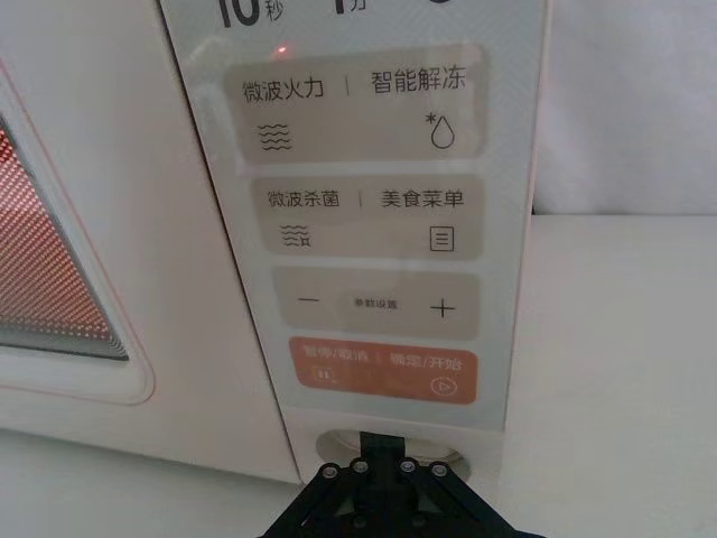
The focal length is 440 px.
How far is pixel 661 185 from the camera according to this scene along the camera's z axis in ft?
1.193

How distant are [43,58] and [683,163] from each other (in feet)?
1.366

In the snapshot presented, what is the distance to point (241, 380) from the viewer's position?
15.8cm

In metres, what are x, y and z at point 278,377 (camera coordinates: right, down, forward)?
(-0.027, 0.036, 0.151)

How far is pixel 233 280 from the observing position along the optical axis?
0.434 feet

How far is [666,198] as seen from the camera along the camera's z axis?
0.369 meters

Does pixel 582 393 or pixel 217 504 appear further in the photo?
pixel 582 393

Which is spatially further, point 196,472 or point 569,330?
point 569,330

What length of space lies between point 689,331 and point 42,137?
32.4 cm

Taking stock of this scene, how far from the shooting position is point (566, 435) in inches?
8.36

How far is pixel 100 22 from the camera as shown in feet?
0.326

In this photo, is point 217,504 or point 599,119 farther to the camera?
point 599,119

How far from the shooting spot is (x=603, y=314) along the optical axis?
0.280 meters

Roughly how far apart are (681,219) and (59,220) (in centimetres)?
42.7

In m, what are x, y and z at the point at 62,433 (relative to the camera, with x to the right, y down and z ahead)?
(-0.145, 0.079, 0.215)

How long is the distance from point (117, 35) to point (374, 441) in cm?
14.1

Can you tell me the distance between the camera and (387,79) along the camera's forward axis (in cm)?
9.1
